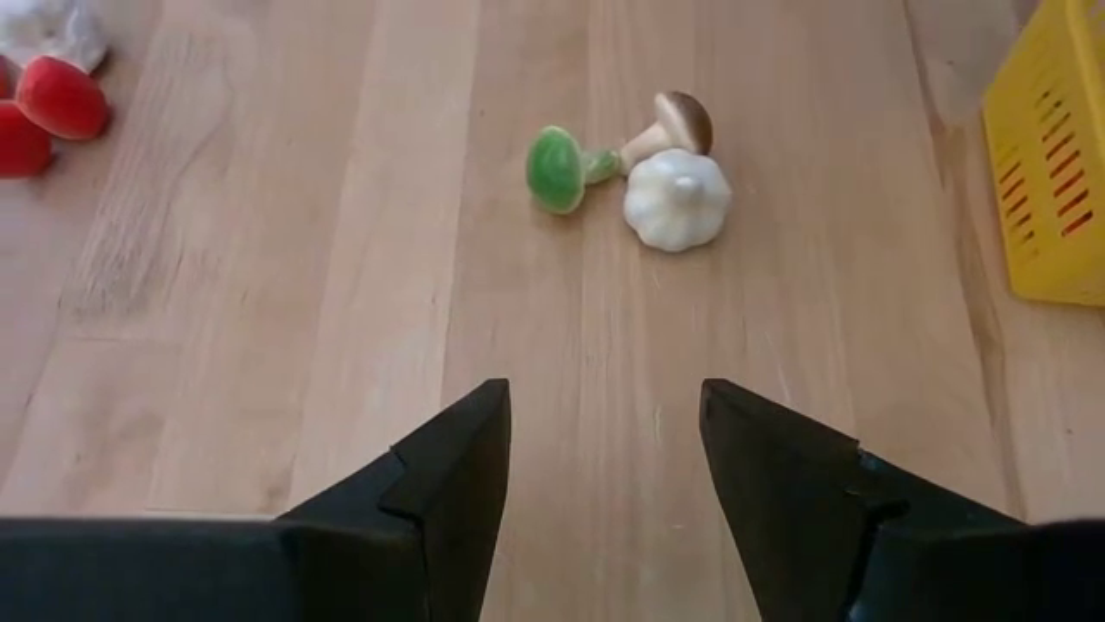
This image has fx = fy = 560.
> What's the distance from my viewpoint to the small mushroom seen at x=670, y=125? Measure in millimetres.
200 millimetres
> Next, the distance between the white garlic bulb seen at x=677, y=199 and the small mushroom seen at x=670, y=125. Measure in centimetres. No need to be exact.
3 centimetres
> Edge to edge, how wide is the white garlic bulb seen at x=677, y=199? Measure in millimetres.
35 millimetres
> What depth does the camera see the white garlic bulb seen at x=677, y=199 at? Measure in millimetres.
188 millimetres
